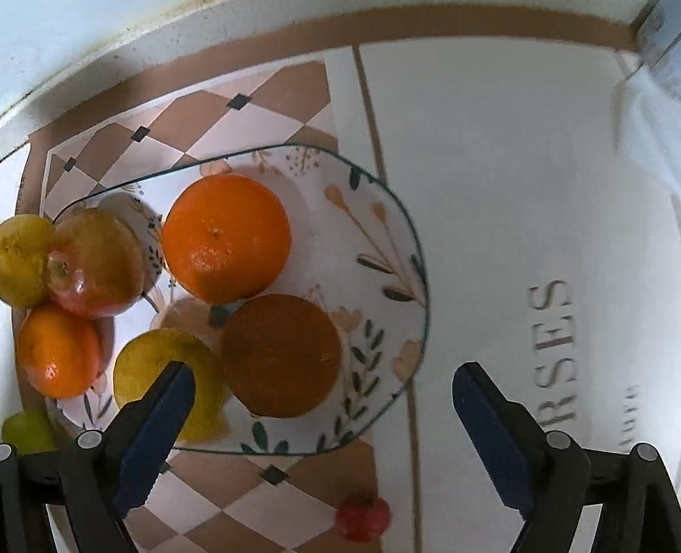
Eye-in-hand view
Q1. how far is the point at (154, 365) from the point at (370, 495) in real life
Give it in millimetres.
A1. approx 140 mm

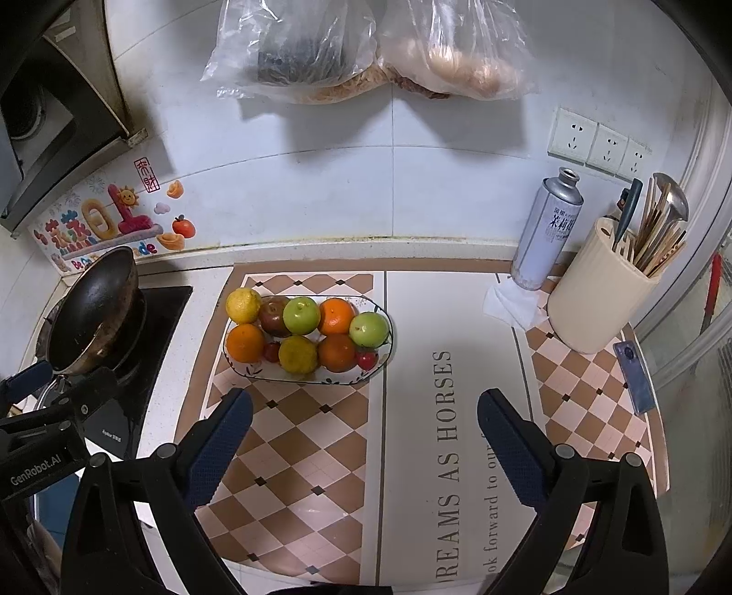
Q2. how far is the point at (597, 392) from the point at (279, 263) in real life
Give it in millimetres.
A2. approx 668 mm

